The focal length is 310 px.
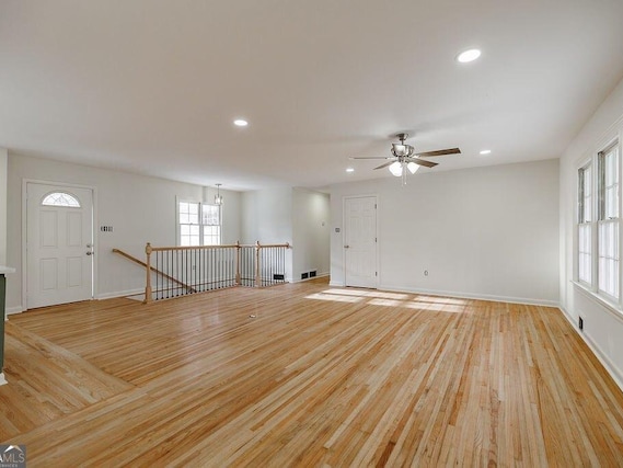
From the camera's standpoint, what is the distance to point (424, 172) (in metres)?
6.65

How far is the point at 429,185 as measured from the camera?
6.74 meters

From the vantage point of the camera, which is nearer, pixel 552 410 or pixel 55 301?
pixel 552 410

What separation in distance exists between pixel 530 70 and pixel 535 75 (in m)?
0.12

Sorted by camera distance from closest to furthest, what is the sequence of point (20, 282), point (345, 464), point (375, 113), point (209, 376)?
point (345, 464)
point (209, 376)
point (375, 113)
point (20, 282)

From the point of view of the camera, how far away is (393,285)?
23.7 feet

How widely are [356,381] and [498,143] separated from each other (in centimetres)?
402

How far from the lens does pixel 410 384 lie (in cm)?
271

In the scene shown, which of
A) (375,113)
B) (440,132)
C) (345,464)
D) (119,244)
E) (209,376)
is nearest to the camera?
(345,464)

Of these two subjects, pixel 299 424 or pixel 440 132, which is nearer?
pixel 299 424

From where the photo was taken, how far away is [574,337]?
3.94 metres

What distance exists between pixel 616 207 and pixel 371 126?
103 inches

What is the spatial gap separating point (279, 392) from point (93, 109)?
3.46m

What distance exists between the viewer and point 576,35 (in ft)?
7.02

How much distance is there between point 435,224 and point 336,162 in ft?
8.64

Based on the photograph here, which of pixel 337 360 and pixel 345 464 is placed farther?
pixel 337 360

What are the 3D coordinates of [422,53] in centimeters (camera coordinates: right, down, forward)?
(83, -136, 233)

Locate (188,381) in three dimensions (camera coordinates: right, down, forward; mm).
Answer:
(-1087, 1309, 2715)

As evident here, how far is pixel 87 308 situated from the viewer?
17.8 feet

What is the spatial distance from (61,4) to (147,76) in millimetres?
815

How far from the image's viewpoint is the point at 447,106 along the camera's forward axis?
3.31m

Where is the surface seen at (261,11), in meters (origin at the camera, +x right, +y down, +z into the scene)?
(-0.31, -1.36, 1.88)

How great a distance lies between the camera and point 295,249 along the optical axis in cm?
872
